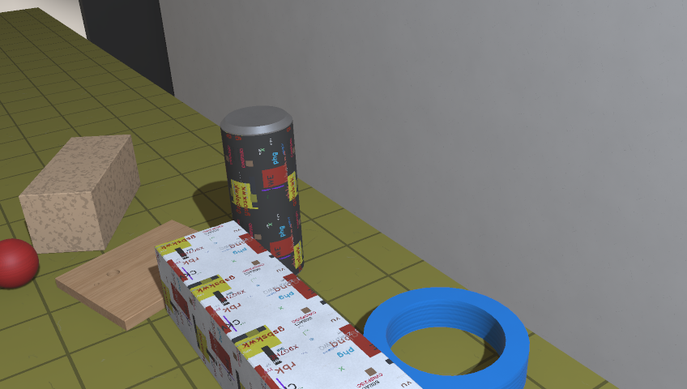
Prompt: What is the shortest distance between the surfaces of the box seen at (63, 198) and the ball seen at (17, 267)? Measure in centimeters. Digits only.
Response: 2.6

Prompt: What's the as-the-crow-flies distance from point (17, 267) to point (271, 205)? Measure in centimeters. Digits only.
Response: 21.0

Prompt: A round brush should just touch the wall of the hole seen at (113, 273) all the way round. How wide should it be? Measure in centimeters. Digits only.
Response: 1.0

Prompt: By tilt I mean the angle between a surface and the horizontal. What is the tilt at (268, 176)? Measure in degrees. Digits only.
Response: 90

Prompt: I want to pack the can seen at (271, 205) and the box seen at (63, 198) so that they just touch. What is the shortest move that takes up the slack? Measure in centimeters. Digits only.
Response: 13.0

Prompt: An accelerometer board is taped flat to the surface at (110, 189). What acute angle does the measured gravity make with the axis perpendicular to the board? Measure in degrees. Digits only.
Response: 90

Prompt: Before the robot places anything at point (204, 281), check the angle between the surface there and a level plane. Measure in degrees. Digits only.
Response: 0

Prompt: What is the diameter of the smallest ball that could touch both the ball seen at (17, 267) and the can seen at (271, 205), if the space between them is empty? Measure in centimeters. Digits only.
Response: 16.2

